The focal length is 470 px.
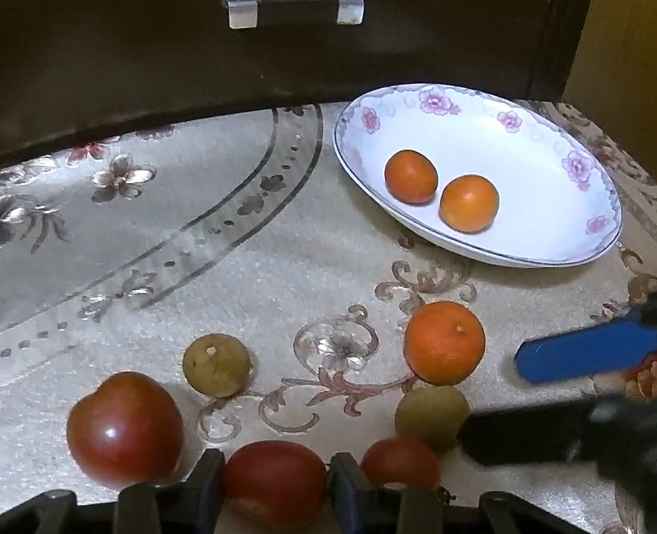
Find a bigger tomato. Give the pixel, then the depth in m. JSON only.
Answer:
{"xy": [124, 435], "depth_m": 0.132}

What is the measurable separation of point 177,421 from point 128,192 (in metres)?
0.17

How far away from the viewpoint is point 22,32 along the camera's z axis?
23.0 cm

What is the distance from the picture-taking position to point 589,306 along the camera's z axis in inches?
9.36

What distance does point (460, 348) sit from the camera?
0.598 feet

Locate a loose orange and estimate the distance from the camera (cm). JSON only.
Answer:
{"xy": [445, 343], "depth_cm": 18.2}

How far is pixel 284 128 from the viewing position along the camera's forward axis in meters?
0.32

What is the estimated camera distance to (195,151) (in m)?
0.30

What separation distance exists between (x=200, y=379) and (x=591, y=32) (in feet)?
3.31

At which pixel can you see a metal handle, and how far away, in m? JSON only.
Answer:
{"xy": [293, 13], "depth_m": 0.276}

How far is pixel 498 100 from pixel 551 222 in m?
0.11

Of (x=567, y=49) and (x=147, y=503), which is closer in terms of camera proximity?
(x=147, y=503)

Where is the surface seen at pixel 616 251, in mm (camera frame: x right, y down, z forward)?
(192, -18, 274)

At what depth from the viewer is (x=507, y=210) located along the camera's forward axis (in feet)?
0.91

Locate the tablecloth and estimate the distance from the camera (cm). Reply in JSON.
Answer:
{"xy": [147, 241], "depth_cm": 24.0}

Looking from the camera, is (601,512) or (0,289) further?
(0,289)

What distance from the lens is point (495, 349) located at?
0.21m

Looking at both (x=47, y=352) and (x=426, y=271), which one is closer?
(x=47, y=352)

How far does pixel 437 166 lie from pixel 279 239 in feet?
0.40

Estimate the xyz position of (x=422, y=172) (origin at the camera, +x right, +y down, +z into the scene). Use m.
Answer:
(0.052, -0.053, 0.254)

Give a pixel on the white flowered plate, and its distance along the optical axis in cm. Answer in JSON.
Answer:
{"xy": [547, 178], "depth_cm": 30.1}

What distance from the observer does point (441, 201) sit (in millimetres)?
253

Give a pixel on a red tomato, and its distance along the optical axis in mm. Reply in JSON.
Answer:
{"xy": [274, 483], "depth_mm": 128}
